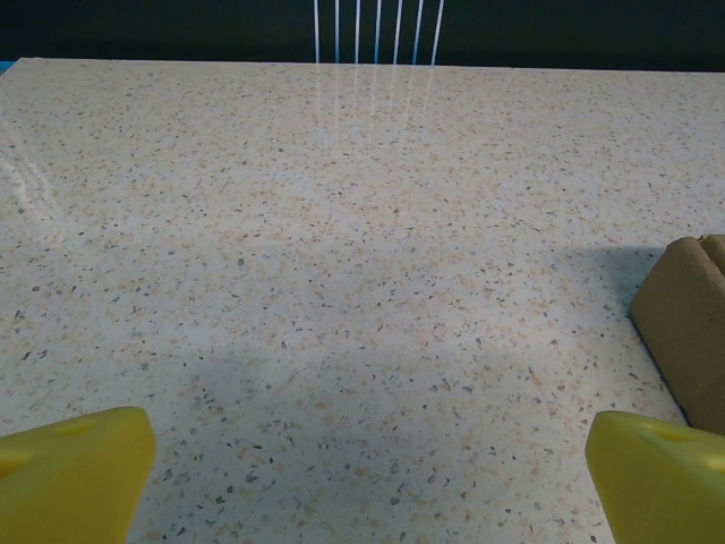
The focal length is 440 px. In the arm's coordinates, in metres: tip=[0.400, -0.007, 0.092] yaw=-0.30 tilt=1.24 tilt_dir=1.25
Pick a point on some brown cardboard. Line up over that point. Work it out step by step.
Brown cardboard: pixel (677, 305)
Where the gripper would land: (354, 532)
Error right in the image ≈ 0.132 m
Error up in the image ≈ 0.080 m
Image right, in the arm's axes = (cos(yaw), sin(yaw)) = (cos(-0.30), sin(-0.30)) = (0.955, -0.296)
Image up, in the arm's axes = (-sin(yaw), cos(yaw)) = (0.296, 0.955)
Move = error right · image right + error up · image up = 0.132 · (0.955, -0.296) + 0.080 · (0.296, 0.955) = (0.150, 0.037) m
Target = tip + move = (0.400, -0.007) + (0.150, 0.037) = (0.550, 0.030) m
Distance to move = √(0.150² + 0.037²) = 0.154 m
Lined up already (within 0.02 m)? 0.154 ≥ 0.02, so no
